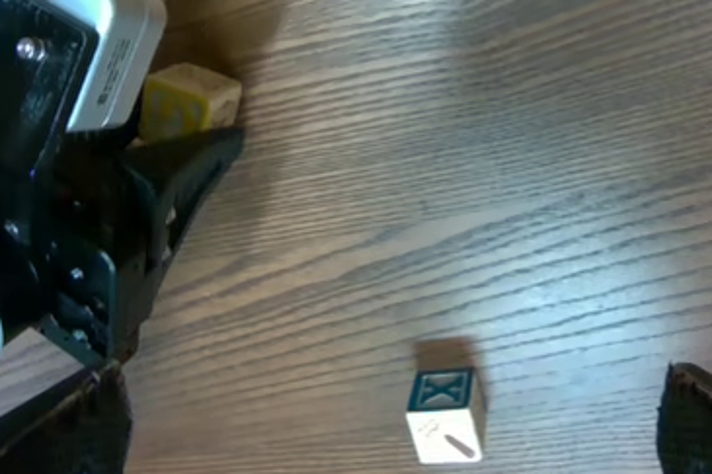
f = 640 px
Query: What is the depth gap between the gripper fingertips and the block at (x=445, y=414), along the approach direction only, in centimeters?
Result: About 14.0 centimeters
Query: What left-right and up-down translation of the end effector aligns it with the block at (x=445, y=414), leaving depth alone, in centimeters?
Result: Right 2.4 centimeters / down 14.8 centimeters
